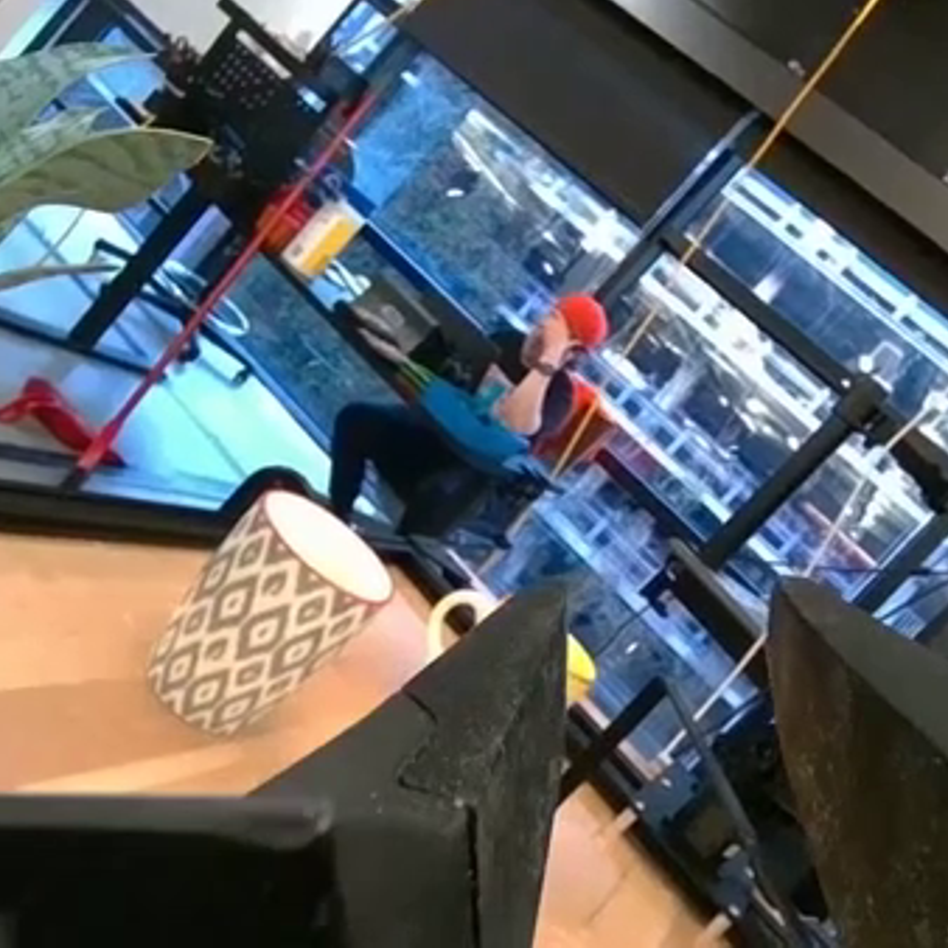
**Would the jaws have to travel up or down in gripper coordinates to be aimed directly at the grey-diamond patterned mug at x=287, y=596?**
down

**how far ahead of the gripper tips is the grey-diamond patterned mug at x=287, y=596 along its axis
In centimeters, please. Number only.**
27.8

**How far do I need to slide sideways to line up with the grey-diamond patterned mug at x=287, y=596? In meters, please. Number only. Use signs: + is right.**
-0.148

